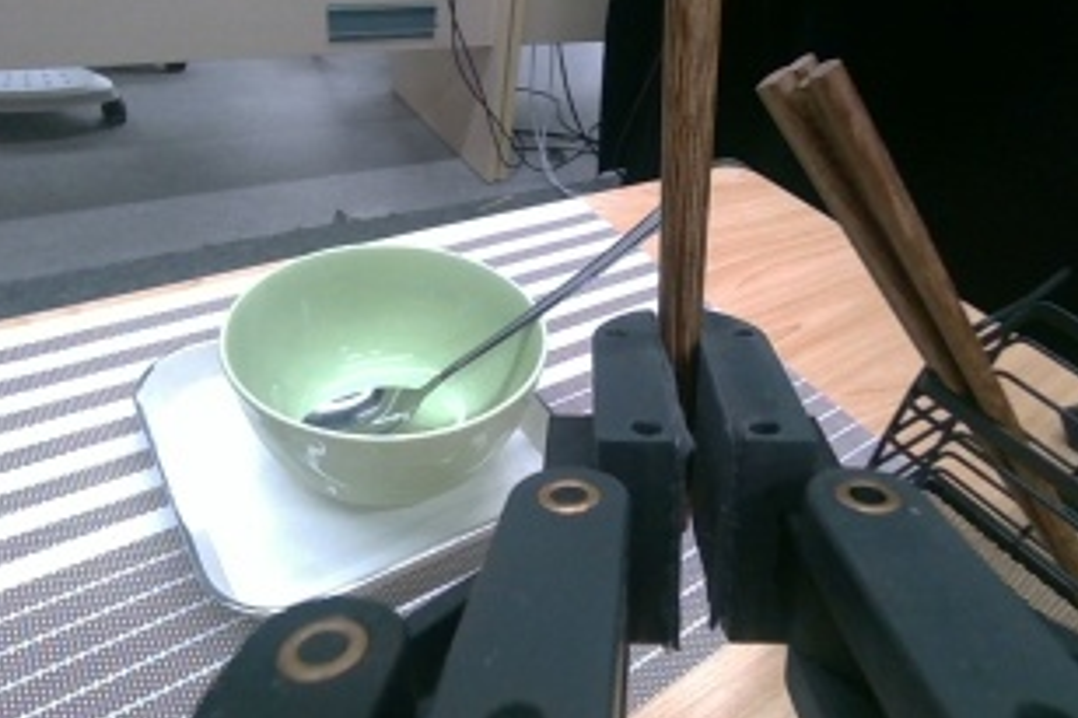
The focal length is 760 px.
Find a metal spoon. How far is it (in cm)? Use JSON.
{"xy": [376, 411], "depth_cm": 31.3}
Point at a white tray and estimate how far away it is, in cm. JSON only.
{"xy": [288, 548], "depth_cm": 28.4}
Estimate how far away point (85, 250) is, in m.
1.31
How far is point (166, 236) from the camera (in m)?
1.38
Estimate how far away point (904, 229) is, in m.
0.19
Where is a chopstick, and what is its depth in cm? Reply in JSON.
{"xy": [810, 96], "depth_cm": 17.7}
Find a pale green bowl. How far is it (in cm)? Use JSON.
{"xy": [365, 313], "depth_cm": 34.1}
